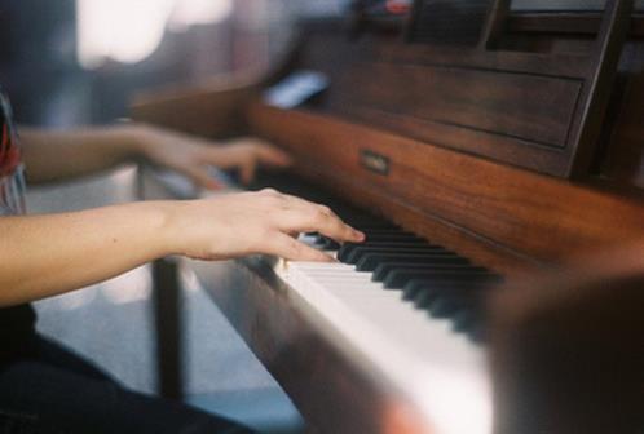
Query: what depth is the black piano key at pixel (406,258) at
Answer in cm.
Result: 96.1 cm
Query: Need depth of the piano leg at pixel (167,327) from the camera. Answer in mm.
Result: 1626 mm
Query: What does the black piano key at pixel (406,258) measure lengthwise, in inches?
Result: 3.5 in
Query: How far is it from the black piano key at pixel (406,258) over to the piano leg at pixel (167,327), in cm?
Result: 73.0 cm
